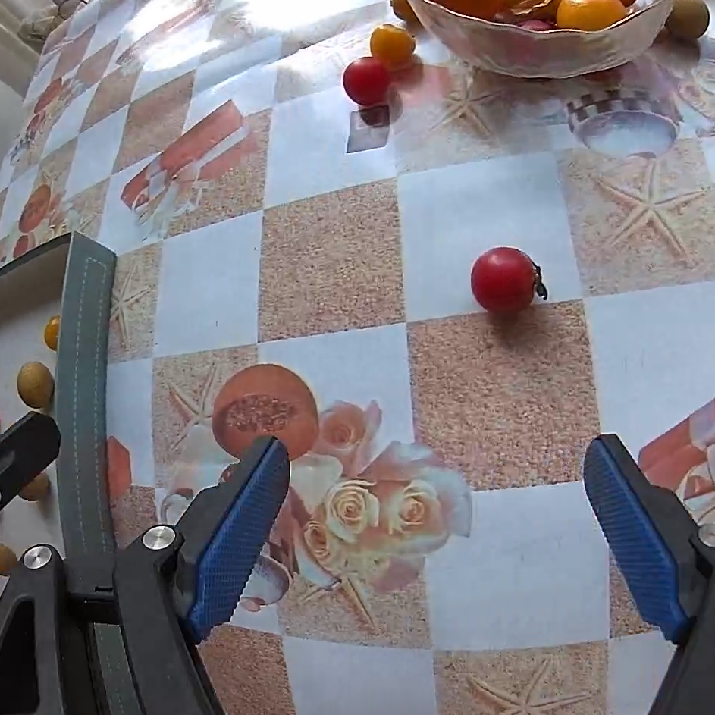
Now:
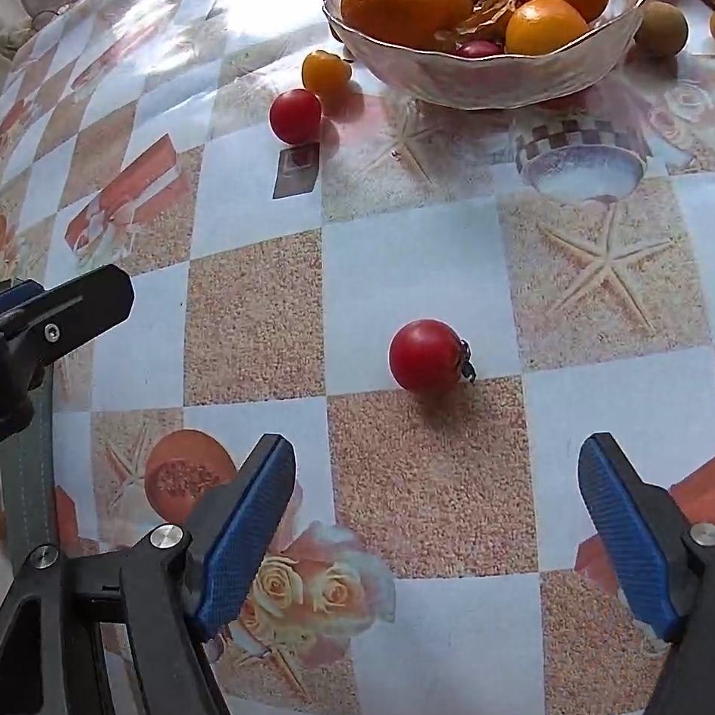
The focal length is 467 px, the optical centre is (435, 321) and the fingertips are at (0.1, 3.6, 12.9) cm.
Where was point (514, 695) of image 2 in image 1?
[581, 608]
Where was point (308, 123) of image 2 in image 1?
[378, 87]
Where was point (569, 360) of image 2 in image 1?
[623, 286]
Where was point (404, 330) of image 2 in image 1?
[483, 256]
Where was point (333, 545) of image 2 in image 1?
[411, 463]
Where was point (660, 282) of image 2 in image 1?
[695, 223]
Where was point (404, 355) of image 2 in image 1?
[484, 279]
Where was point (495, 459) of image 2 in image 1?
[563, 372]
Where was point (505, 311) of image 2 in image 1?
[566, 245]
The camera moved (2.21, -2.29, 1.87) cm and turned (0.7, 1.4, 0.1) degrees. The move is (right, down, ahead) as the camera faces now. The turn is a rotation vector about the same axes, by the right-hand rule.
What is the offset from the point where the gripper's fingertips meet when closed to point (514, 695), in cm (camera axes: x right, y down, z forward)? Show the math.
Match in image 1: (581, 608)
Lens distortion: too large to triangulate
Depth by eye: about 11.8 cm
Right of the camera: about 2.7 cm
Down from the camera: about 12.6 cm
Offset = (right, down, depth) - fingertips = (2.7, 12.6, 11.8) - (0.1, 3.6, 12.9) = (2.6, 9.0, -1.1) cm
Between the fingers? no
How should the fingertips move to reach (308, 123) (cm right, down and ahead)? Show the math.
Match in image 1: (378, 87)
Lens distortion: too large to triangulate
Depth by eye: about 17.4 cm
Right of the camera: about -5.2 cm
Down from the camera: about -8.1 cm
Offset = (right, down, depth) - fingertips = (-5.2, -8.1, 17.4) - (0.1, 3.6, 12.9) = (-5.3, -11.7, 4.5) cm
Between the fingers? no
